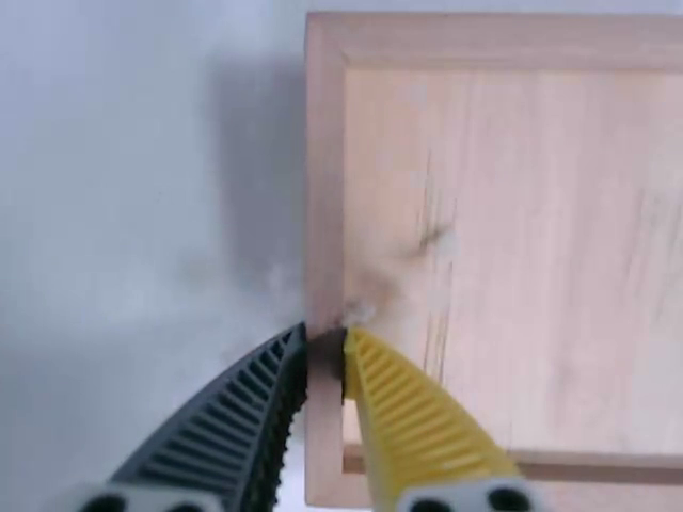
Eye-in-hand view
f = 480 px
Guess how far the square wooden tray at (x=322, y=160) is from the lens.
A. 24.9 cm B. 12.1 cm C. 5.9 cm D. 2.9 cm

B. 12.1 cm

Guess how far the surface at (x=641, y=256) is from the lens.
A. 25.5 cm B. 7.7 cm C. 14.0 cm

C. 14.0 cm

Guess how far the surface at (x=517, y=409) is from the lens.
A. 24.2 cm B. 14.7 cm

B. 14.7 cm

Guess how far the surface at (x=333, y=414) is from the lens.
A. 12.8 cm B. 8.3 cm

A. 12.8 cm

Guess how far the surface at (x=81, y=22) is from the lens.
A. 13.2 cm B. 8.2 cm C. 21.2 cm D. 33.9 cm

A. 13.2 cm

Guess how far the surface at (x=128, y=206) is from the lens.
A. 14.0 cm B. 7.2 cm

A. 14.0 cm

